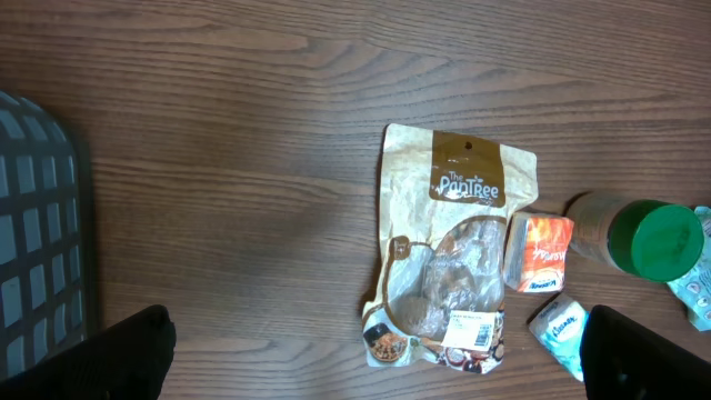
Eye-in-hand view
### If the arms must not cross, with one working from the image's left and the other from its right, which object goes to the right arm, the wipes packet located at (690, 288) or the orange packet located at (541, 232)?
the wipes packet

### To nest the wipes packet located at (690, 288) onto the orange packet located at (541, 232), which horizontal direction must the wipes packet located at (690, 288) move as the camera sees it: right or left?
left

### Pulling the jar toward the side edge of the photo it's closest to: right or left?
right

